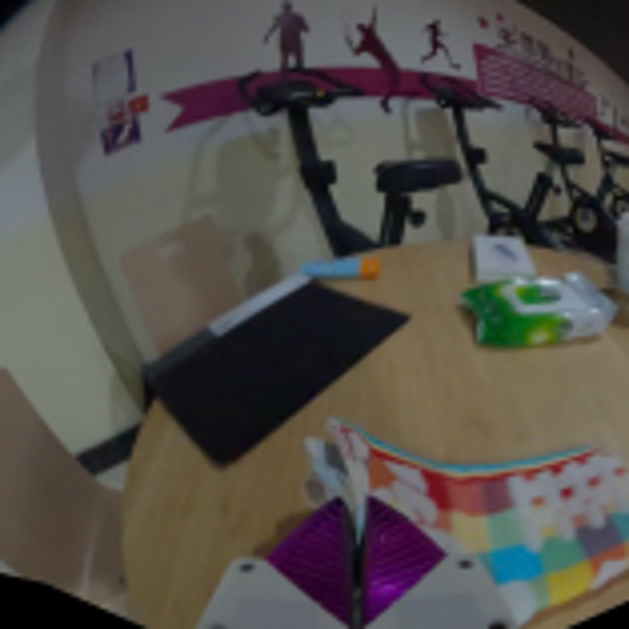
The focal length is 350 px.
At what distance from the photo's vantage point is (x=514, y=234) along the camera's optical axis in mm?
1814

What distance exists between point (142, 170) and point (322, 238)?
1155 millimetres

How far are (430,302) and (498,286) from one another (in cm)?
10.8

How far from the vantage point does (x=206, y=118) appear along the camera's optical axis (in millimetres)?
1544

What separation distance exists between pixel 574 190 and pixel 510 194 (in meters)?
0.71

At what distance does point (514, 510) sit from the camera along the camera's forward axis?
195mm

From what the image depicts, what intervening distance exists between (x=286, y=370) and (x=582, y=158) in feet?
6.61

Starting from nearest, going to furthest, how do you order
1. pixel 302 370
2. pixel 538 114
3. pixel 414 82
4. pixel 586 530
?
pixel 586 530 < pixel 302 370 < pixel 414 82 < pixel 538 114

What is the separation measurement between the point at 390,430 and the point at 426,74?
8.204 ft

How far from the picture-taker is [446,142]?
7.223 feet

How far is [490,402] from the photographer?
1.042 feet

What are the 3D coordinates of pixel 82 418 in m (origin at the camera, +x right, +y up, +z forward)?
(-1.088, -0.417, 1.289)

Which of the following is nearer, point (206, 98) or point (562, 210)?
point (206, 98)

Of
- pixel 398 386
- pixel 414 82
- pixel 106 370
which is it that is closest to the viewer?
pixel 398 386

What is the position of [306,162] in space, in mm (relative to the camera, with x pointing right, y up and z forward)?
(-52, 692, 1484)

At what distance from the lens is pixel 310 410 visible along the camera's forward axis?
36.0 cm

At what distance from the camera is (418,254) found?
27.08 inches

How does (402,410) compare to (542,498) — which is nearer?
(542,498)

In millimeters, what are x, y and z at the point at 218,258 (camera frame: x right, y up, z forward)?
(-360, 216, 1269)

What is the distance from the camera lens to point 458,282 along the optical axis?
0.56m

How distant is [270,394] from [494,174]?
2.91 metres

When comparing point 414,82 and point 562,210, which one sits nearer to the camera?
point 414,82

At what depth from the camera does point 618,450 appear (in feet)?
0.71
